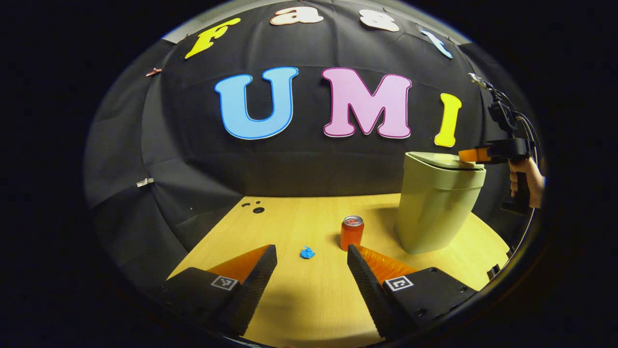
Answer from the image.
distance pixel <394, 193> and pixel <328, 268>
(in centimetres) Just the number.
49.9
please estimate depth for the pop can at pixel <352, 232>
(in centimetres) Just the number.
36.0
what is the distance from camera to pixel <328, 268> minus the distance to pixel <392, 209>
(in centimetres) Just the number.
-22.8
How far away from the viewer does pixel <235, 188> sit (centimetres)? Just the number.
69.4
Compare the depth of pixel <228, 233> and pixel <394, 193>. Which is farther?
pixel <394, 193>
